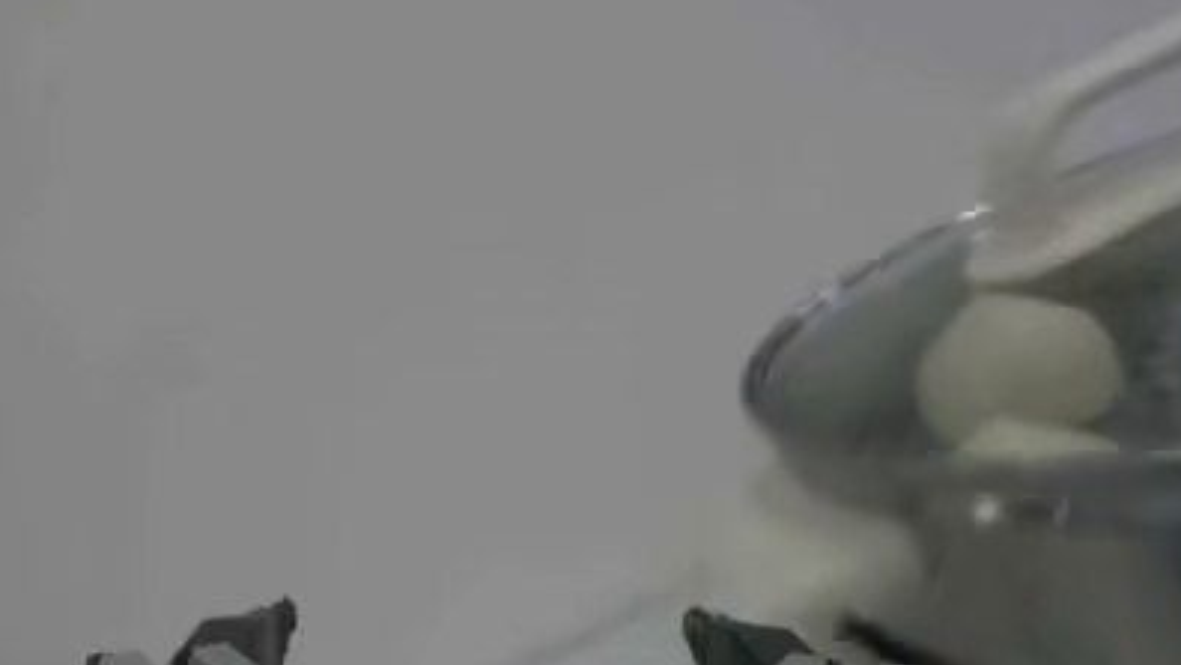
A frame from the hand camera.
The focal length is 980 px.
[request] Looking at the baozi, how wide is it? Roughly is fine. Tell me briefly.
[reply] The real width of the baozi is roughly 2 inches.
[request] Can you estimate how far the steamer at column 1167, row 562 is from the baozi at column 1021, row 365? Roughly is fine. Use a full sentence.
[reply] The actual distance between the baozi and the steamer is close to 7 inches.
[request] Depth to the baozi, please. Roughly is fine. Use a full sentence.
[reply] Relative to the camera, the baozi sits at a depth of 15 inches.
